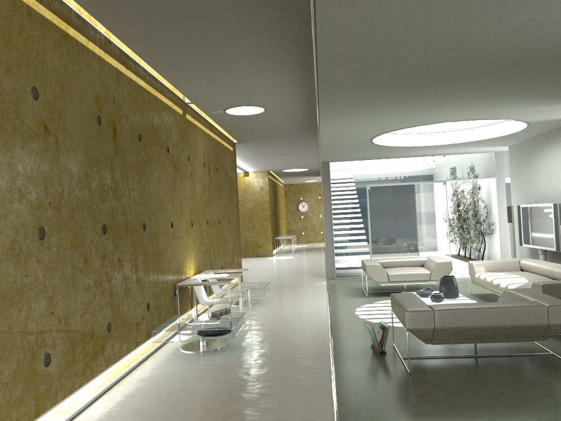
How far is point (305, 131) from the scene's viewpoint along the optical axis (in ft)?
34.6

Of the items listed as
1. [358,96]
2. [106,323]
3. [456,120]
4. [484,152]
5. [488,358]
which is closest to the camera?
[106,323]

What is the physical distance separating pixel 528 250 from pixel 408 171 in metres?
3.03

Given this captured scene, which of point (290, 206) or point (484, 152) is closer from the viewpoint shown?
point (484, 152)

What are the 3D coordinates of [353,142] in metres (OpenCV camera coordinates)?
(1.26, -1.18, 8.37)

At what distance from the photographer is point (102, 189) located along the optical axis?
4468mm

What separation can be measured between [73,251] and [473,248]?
10712 millimetres

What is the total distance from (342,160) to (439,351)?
6.69m

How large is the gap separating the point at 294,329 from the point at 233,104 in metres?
3.64

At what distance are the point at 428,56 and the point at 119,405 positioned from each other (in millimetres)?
3790

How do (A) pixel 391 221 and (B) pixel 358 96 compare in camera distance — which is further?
(A) pixel 391 221

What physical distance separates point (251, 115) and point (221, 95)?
1.50 metres

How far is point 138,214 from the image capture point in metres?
5.29

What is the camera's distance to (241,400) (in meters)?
3.95

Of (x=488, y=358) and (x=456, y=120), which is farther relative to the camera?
(x=456, y=120)

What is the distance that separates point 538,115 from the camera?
6.77 metres

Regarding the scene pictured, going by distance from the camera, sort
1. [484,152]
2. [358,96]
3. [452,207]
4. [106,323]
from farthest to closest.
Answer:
[452,207] > [484,152] > [358,96] > [106,323]

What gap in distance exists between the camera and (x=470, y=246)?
12.5m

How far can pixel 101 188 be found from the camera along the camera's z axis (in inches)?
175

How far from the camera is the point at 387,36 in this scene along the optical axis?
3.41 m

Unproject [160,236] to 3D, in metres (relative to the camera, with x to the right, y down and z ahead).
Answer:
(-1.48, 0.32, 5.96)

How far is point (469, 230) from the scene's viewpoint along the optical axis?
12308 millimetres

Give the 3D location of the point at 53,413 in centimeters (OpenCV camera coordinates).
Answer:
(-166, 148, 354)
